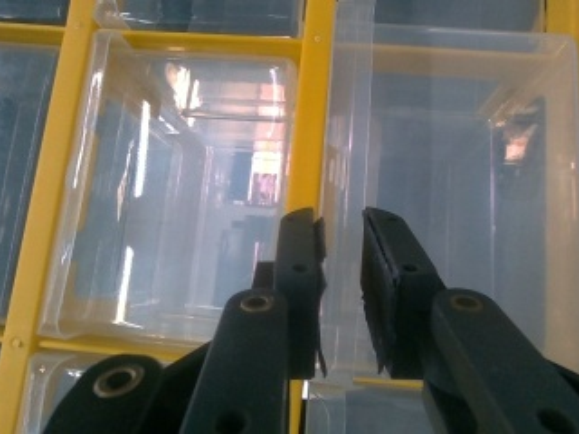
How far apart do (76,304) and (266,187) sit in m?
0.08

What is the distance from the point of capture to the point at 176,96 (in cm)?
16.3

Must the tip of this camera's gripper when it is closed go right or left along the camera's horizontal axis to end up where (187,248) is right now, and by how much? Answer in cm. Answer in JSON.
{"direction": "left", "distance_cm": 5.5}

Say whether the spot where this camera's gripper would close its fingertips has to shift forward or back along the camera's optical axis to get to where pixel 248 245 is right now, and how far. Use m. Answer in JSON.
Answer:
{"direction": "forward", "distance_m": 0.045}

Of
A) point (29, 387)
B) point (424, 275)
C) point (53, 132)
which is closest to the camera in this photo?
point (424, 275)

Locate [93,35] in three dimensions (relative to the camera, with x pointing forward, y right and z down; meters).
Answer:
(0.148, -0.073, -0.068)

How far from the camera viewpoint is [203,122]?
0.538 ft

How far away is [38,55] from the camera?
0.508 ft

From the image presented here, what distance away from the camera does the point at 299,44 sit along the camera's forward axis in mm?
147

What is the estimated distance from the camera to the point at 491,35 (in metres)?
0.13

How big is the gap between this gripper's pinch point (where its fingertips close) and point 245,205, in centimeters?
6.0

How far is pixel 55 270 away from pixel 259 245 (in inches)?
2.78

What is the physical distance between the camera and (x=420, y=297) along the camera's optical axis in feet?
0.24

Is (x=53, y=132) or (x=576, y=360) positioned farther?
(x=53, y=132)

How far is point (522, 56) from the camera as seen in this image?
135 millimetres

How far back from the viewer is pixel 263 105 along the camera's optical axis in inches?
6.38

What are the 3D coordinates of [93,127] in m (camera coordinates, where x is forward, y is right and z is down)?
(0.145, -0.071, -0.033)

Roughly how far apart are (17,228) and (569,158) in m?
0.19

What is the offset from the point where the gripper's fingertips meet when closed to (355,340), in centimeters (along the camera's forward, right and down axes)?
(-0.3, 0.5, 2.7)

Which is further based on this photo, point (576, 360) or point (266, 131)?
point (266, 131)

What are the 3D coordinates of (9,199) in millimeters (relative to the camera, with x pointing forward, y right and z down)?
(146, -102, -6)

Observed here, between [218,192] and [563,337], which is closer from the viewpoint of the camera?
[563,337]

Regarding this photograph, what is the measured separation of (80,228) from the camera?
138mm

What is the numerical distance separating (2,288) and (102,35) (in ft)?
0.32

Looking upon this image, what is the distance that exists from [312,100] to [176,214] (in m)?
0.07

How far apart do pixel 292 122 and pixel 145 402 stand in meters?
0.12

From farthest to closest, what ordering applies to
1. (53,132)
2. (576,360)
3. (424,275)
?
(53,132) > (576,360) > (424,275)
